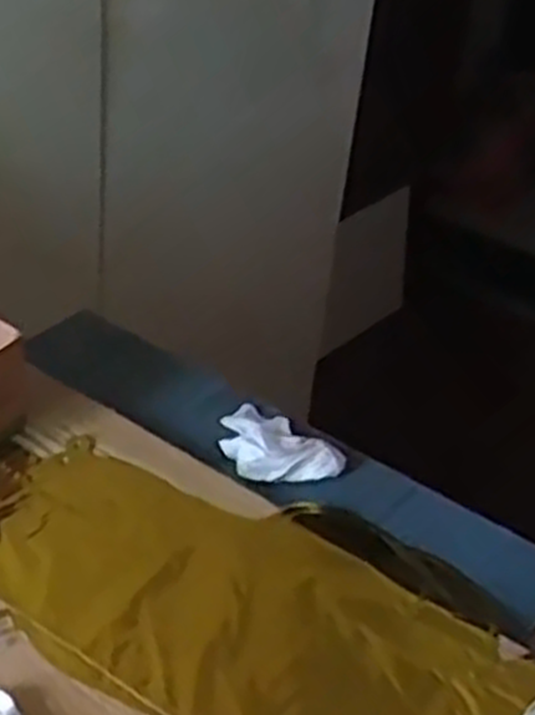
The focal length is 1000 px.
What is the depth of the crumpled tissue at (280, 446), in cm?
63.7
